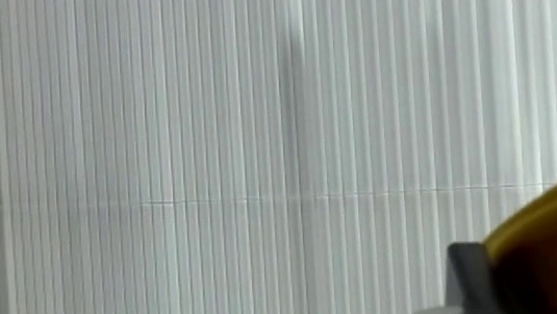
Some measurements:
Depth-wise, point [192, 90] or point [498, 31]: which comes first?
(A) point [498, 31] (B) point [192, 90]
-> A
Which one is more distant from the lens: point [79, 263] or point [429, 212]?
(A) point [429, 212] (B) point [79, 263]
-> B
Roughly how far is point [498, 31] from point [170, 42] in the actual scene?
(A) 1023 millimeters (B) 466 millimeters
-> B
